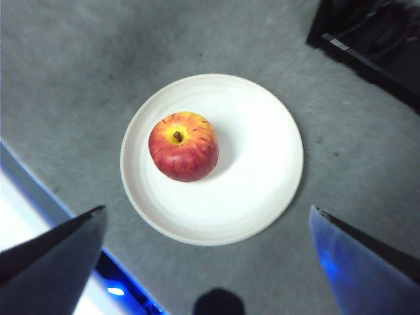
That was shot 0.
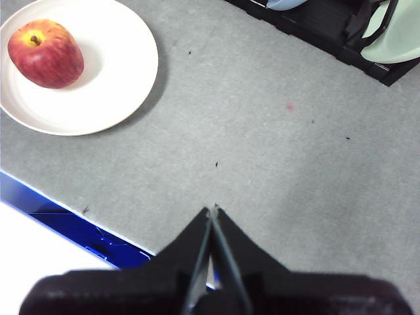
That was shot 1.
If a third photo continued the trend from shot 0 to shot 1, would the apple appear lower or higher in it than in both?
Higher
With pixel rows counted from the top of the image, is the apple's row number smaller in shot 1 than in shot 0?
Yes
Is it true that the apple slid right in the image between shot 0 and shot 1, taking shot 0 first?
No
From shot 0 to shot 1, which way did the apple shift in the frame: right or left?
Left
